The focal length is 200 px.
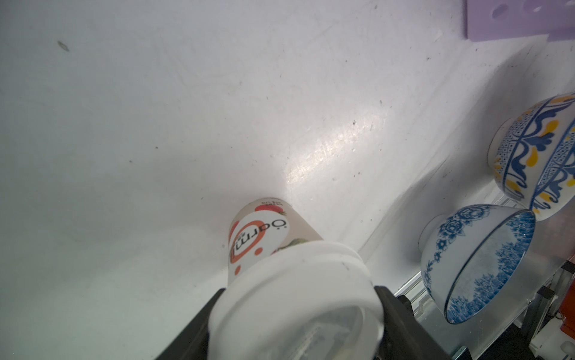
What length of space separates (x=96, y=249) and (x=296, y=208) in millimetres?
108

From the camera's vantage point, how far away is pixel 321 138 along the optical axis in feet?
0.419

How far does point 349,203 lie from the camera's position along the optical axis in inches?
6.26

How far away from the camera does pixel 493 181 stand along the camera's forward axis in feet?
0.814

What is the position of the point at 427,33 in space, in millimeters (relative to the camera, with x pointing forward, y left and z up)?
(130, -85, 89)

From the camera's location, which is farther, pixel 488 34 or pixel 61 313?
pixel 488 34

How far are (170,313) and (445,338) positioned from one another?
1.564 ft

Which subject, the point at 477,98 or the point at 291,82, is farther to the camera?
the point at 477,98

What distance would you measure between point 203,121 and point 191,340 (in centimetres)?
8.2

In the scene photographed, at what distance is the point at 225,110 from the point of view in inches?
3.92

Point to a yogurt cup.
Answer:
[273, 236]

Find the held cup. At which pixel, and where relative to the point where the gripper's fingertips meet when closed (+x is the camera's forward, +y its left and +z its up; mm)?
[485, 261], offset (127, -209, -33)

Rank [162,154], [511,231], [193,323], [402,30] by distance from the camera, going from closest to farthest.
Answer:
[193,323] < [162,154] < [402,30] < [511,231]

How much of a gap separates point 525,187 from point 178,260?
0.276 meters

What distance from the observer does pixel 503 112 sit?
204 mm

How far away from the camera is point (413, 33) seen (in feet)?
0.414

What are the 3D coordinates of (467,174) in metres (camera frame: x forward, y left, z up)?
(0.217, -0.185, 0.006)

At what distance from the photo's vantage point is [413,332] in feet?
0.211

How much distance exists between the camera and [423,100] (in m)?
0.150
